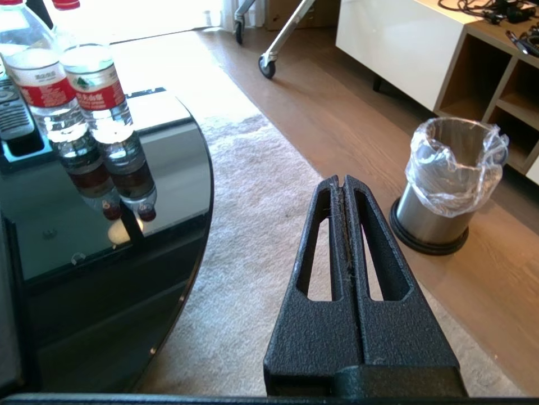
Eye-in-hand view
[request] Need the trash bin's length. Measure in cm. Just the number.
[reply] 36.3
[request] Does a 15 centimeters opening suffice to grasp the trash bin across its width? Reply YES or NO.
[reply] NO.
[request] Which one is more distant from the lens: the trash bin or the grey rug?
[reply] trash bin
